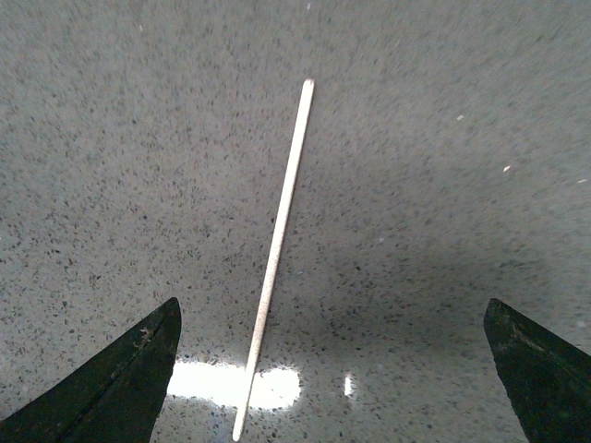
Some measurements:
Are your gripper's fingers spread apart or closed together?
Spread apart
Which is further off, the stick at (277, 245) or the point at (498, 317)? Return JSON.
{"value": "stick at (277, 245)"}
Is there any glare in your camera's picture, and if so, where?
Yes, there is a bright white reflection near the bottom of the picture.
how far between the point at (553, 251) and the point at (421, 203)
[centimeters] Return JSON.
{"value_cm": 8.2}
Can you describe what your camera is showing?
A thin, pale stick lies on a dark grey speckled surface, with a black gripper finger at each lower corner.
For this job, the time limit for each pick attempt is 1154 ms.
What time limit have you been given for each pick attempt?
The time limit for each pick attempt is 1154 ms.
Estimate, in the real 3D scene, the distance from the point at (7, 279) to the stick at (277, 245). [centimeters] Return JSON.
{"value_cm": 17.4}
